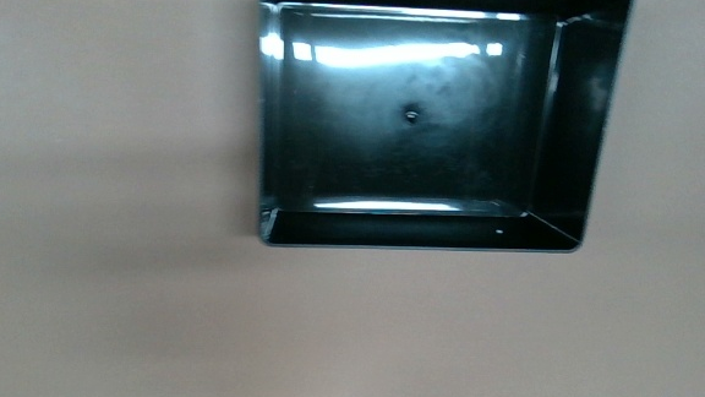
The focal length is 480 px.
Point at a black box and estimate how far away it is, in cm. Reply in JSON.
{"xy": [583, 108], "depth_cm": 47.1}
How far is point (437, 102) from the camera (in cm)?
52.0
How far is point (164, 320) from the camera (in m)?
0.588
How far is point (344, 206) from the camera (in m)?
0.553
